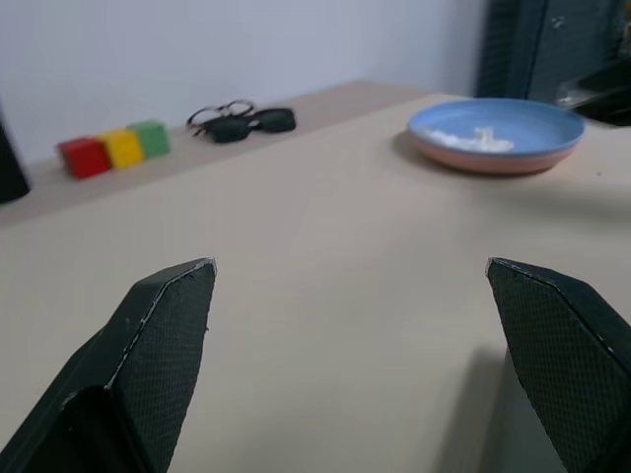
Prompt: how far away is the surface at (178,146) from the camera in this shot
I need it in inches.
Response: About 22 in.

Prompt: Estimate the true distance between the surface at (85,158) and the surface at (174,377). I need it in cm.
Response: Roughly 49 cm.

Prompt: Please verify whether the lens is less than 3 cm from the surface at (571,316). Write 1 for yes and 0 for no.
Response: 0

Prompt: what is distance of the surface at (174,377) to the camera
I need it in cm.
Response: Looks like 7 cm.

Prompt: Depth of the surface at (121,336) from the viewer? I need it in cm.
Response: The depth is 6 cm.

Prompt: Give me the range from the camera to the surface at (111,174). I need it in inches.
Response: I'd say 19 in.

